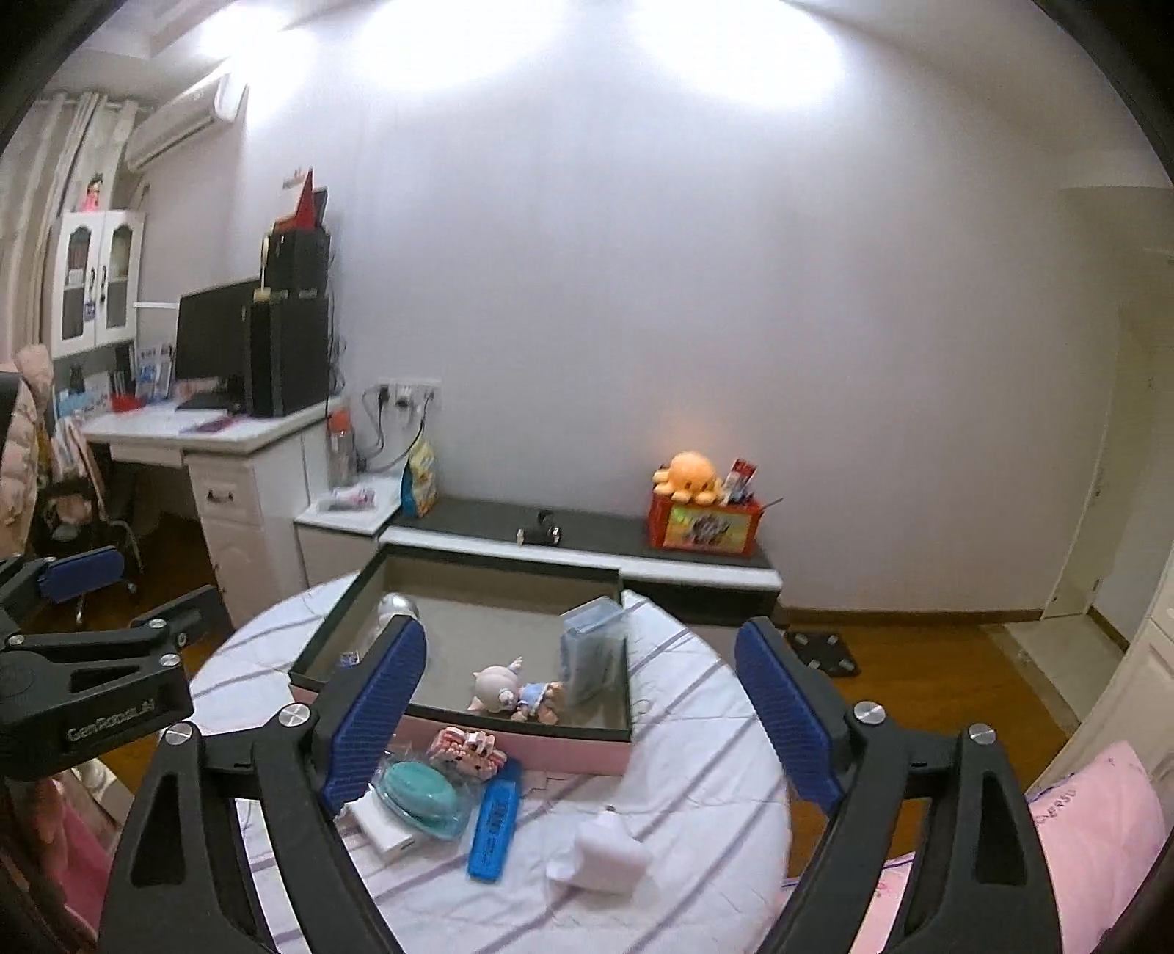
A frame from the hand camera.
<question>For my lab report, what is the width of the orange plush at (690, 478), in mm? A rough figure will do.</question>
<answer>191mm</answer>
<question>How far does the small pink toy at (475, 753) sit from the figurine at (499, 684), in mm? A rough figure will do.</question>
<answer>74mm</answer>
